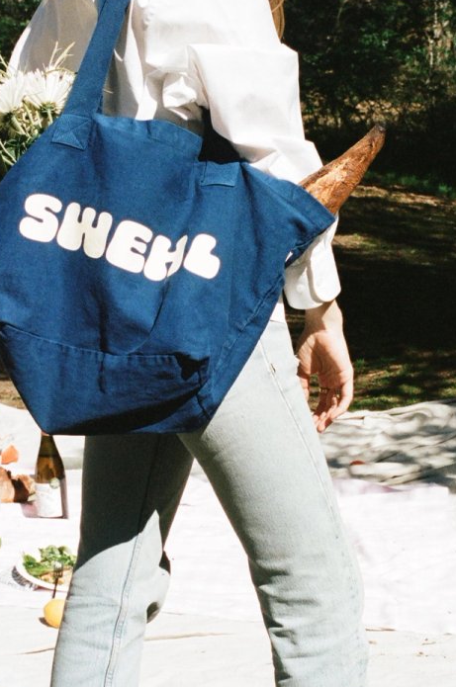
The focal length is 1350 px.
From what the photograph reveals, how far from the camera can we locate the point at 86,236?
1.91 metres

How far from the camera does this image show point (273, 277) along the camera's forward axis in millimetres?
1923

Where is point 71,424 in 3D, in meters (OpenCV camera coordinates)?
(-0.22, 0.12, 1.91)

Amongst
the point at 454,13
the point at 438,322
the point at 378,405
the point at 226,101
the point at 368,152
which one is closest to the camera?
the point at 226,101

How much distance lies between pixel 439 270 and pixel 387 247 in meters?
0.88

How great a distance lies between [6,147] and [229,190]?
43cm

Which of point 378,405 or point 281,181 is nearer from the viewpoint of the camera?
point 281,181

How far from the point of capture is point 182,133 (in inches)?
75.3

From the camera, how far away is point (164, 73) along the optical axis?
191 centimetres

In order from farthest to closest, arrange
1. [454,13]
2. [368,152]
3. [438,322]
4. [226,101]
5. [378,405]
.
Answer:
[454,13], [438,322], [378,405], [368,152], [226,101]

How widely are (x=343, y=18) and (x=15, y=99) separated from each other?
11.3m

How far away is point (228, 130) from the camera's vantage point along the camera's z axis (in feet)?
6.12

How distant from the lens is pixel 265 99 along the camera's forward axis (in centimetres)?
186

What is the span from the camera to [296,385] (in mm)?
2050

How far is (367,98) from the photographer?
43.8 ft

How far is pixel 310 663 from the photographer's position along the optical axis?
82.0 inches

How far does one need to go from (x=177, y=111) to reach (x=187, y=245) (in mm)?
204

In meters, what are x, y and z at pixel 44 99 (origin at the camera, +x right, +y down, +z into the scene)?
(-0.28, -0.38, 2.07)

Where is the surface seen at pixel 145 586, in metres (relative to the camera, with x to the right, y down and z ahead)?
(-0.13, 0.39, 2.15)

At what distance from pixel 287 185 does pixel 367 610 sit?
82.8 inches

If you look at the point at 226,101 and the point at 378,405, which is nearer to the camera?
the point at 226,101

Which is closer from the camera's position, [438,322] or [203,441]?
[203,441]

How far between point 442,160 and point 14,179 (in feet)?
38.5
